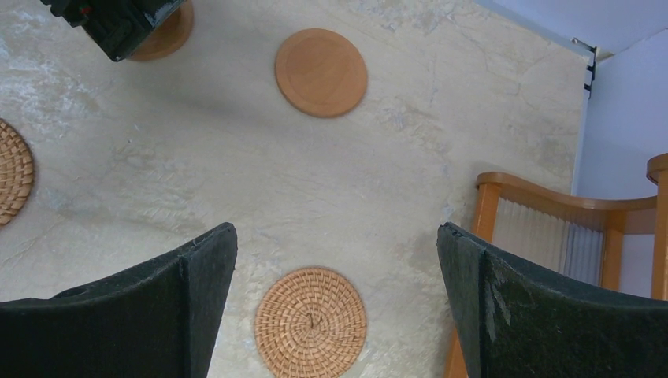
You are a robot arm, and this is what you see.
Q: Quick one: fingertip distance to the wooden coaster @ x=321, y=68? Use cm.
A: My estimate: 22.7 centimetres.
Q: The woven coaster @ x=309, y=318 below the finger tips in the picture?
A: Yes.
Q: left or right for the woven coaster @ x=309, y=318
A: Confirmed: left.
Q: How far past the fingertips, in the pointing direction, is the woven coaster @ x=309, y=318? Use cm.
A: 1.9 centimetres or so.
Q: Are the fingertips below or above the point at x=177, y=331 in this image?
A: In the image, the fingertips are above the point at x=177, y=331.
